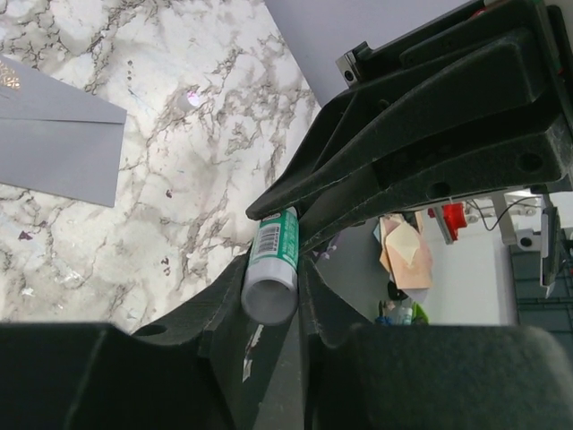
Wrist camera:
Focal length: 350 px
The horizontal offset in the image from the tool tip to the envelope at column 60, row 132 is 20.8 centimetres left.
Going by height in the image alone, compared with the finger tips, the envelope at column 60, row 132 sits higher.
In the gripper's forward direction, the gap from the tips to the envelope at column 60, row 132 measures 19.1 centimetres.
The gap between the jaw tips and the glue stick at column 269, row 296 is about 3.4 centimetres.
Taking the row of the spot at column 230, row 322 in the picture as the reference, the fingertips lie above it.
